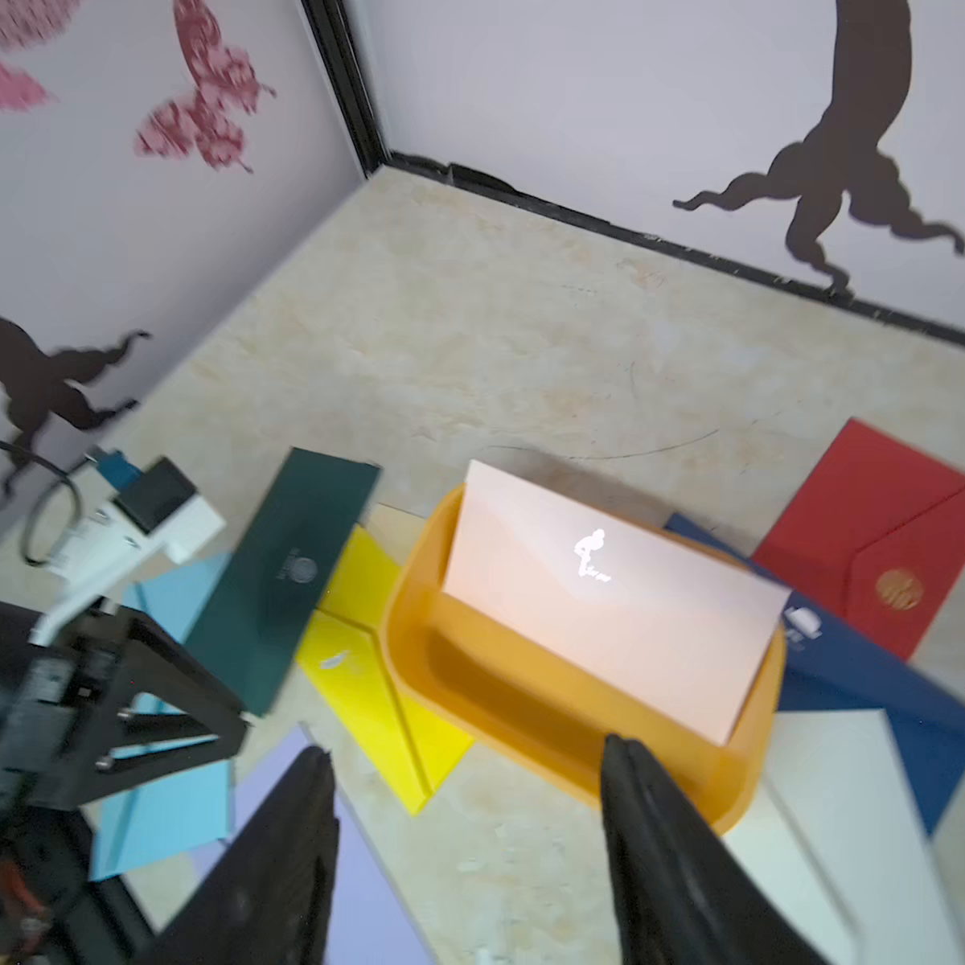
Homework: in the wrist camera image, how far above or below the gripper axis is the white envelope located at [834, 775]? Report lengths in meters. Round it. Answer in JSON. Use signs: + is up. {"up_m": -0.23}
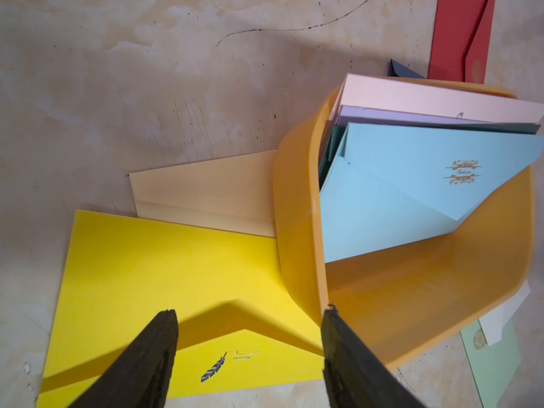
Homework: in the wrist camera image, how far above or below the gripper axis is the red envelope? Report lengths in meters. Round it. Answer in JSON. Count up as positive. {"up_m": 0.14}
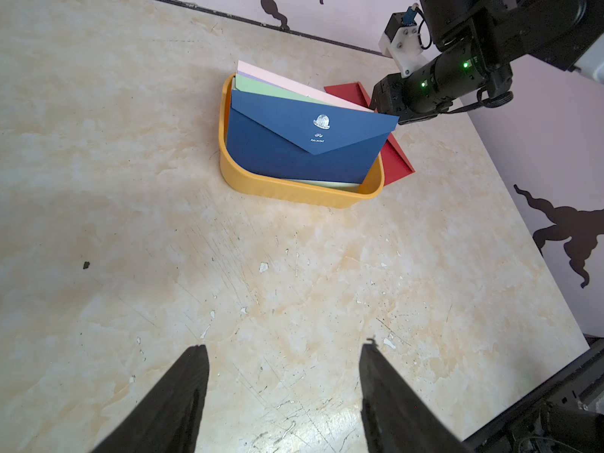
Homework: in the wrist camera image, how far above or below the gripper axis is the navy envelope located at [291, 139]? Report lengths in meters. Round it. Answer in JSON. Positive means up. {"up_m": 0.03}
